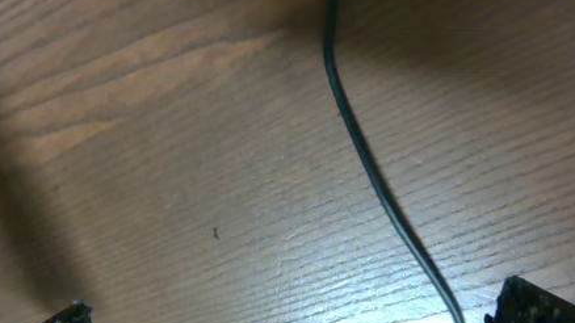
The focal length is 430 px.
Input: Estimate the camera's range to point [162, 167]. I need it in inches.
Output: approximately 9.0 in
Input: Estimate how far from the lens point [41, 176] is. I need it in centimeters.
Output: approximately 24.6 cm
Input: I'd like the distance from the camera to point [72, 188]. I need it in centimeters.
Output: approximately 24.2 cm
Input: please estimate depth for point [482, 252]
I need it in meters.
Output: approximately 0.196 m
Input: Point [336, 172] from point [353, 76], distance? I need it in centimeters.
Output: approximately 4.6 cm
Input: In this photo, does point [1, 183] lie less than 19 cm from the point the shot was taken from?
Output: no
